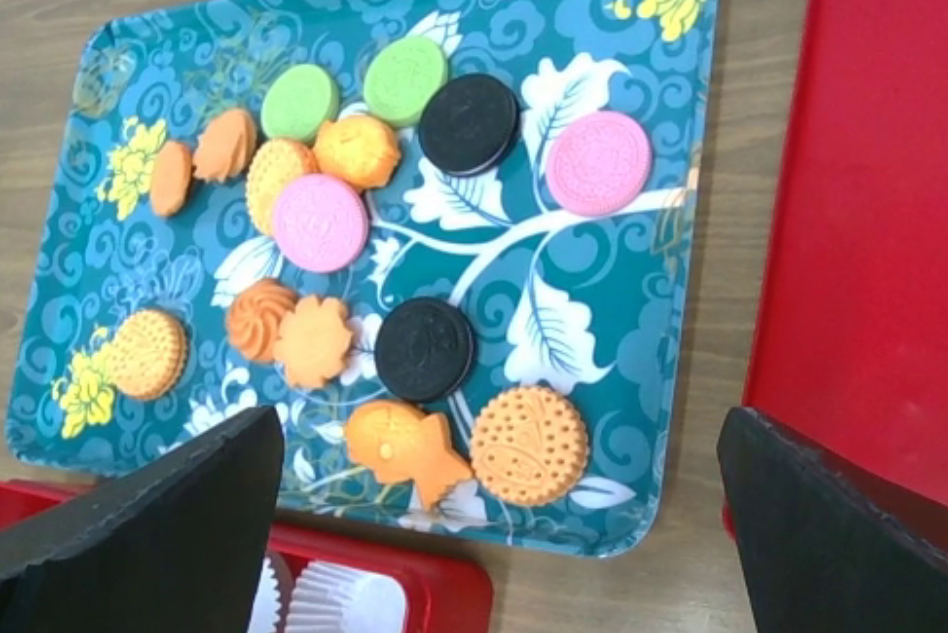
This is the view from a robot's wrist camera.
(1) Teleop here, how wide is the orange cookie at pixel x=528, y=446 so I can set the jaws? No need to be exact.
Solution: 5 centimetres
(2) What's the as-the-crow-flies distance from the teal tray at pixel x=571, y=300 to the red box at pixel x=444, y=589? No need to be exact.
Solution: 13 centimetres
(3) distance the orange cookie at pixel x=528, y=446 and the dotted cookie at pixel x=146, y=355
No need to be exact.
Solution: 22 centimetres
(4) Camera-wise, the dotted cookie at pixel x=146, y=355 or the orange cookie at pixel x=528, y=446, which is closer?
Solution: the orange cookie
